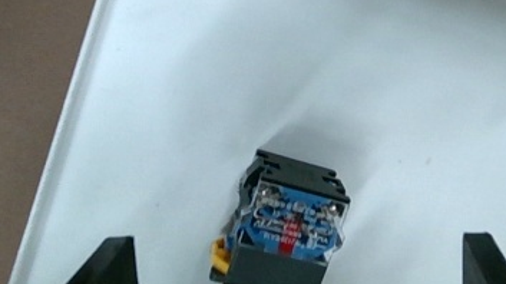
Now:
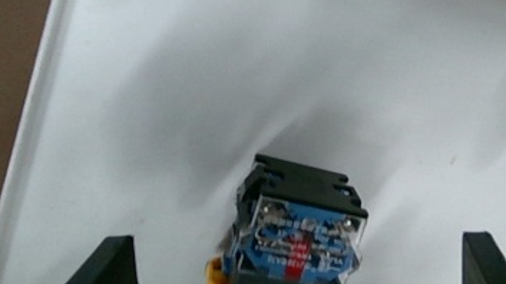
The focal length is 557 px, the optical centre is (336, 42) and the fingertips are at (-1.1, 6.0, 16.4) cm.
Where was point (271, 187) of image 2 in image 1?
[268, 174]
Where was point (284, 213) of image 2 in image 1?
[279, 196]
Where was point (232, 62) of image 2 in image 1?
[241, 70]
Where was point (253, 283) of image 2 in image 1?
[251, 256]
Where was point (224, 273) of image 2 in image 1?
[226, 249]
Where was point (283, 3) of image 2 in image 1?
[287, 22]
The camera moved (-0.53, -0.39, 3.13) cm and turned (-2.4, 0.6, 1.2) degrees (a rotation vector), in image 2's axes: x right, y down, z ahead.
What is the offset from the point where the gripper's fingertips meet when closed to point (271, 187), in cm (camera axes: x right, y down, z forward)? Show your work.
Same point in image 1: (268, 174)
Lens distortion: small
With the camera's turn undone = (268, 174) rotated by (2.4, -0.6, -1.2) degrees = (265, 151)
Shift in y = 151 - 187 = -36 px
Pixels from centre = 151 - 42 = 109 px
Depth = (focal length * move down - pixels from centre * move ahead) / shift = (557 * (-0.39) - 109 * 3.13) / (-36) = (-217.23 - 341.17) / (-36) = -558.4 / (-36) = 15.5 cm
Right of the camera = (x - centre x) * depth / focal length = (271 - 336) * 15.5 / 557 = -1.8 cm
Down from the camera = (y - centre y) * depth / focal length = (187 - 42) * 15.5 / 557 = 4.0 cm
From the fingertips = (right, down, depth) - fingertips = (-1.8, 4.0, 15.5) - (-1.1, 6.0, 16.4) = (-0.7, -2.0, -0.9) cm
Between the fingers? no
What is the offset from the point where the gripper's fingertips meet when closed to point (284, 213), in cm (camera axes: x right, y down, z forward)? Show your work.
Same point in image 1: (279, 196)
Lens distortion: small
With the camera's turn undone = (279, 196) rotated by (2.4, -0.6, -1.2) degrees = (277, 173)
Shift in y = 173 - 213 = -40 px
Pixels from centre = 173 - 42 = 131 px
Depth = (focal length * move down - pixels from centre * move ahead) / shift = (557 * (-0.39) - 131 * 3.13) / (-40) = (-217.23 - 410.03) / (-40) = -627.26 / (-40) = 15.7 cm
Right of the camera = (x - centre x) * depth / focal length = (284 - 336) * 15.7 / 557 = -1.5 cm
Down from the camera = (y - centre y) * depth / focal length = (213 - 42) * 15.7 / 557 = 4.8 cm
From the fingertips = (right, down, depth) - fingertips = (-1.5, 4.8, 15.7) - (-1.1, 6.0, 16.4) = (-0.4, -1.2, -0.7) cm
Between the fingers? maybe
